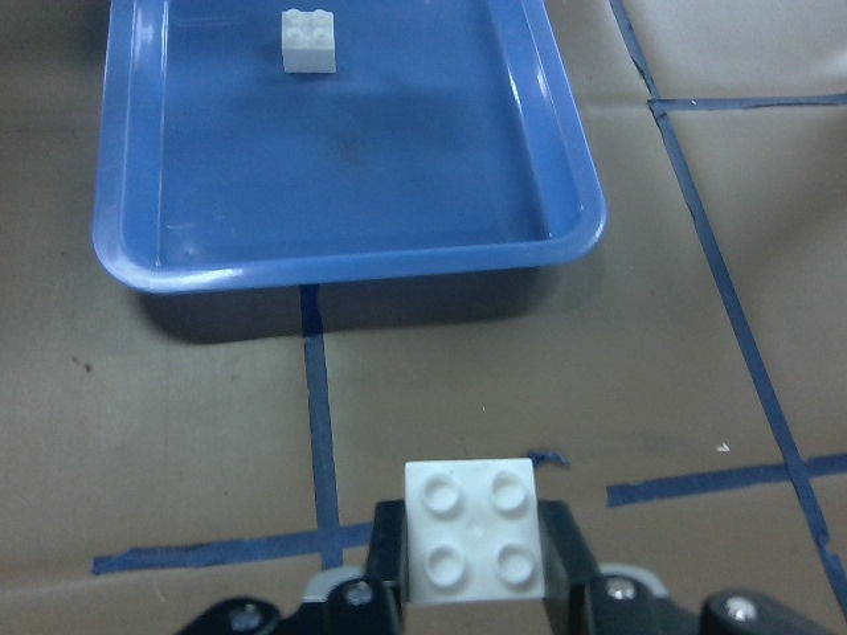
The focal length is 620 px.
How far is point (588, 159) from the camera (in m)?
0.345
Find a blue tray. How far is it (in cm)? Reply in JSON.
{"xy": [437, 158], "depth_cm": 37.4}
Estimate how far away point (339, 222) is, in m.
0.349
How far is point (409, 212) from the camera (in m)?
0.356
